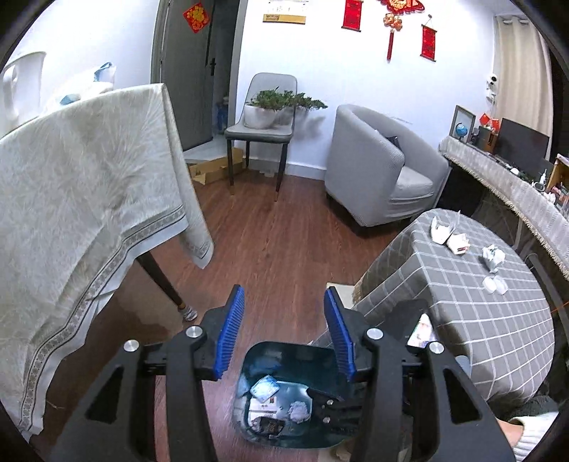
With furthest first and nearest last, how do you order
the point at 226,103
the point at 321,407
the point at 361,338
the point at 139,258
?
the point at 226,103 > the point at 139,258 > the point at 321,407 > the point at 361,338

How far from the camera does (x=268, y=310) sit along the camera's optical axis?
2.596 ft

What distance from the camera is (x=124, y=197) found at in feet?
0.901

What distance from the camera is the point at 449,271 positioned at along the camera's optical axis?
27.7 cm

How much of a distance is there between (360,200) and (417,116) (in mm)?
1024

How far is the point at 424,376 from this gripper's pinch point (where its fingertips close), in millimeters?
93

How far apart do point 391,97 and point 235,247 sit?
1552mm

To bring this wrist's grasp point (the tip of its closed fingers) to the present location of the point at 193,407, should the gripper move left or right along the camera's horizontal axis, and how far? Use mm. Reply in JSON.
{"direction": "left", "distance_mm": 27}

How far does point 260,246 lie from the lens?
1.067m

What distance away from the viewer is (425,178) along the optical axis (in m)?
1.181

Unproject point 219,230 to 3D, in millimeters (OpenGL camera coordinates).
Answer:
(-334, 26, -1128)

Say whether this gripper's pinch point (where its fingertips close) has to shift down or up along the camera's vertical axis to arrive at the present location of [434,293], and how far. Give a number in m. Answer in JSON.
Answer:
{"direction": "down", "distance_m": 0.044}

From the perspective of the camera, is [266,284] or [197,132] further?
[197,132]

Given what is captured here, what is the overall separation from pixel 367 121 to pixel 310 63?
0.611 meters

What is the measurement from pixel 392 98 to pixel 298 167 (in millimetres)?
979

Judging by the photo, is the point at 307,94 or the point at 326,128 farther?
the point at 326,128

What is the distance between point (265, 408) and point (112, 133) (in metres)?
0.733

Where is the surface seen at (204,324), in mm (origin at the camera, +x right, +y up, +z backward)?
(-37, -42, -92)

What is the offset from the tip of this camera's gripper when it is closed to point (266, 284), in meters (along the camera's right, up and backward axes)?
(-0.066, -0.168, -0.757)

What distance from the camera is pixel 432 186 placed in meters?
1.177

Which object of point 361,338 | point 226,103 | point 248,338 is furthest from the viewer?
point 226,103

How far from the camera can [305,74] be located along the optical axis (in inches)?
50.52

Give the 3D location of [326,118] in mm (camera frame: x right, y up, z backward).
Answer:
(334, 897, -1480)

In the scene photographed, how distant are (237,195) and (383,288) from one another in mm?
1253

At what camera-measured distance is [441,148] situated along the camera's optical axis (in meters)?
1.382

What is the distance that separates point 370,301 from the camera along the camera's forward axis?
365mm
